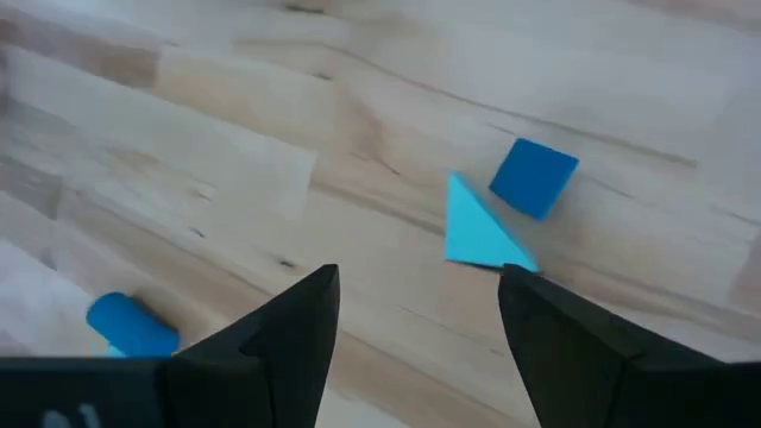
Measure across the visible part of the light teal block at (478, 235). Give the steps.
True size ≈ 2.8 cm
Edge pixels: (450, 260), (497, 219)
Apparent size = √((497 − 450)² + (260 − 219)²) = 62 px
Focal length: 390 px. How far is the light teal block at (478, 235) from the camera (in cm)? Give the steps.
Distance = focal length × true size / apparent size = 390 × 2.8 / 62 = 17.6 cm
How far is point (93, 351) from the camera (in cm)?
32.5
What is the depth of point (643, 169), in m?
0.176
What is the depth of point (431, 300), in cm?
21.5
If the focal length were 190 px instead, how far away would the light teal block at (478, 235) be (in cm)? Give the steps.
Distance = focal length × true size / apparent size = 190 × 2.8 / 62 = 8.6 cm
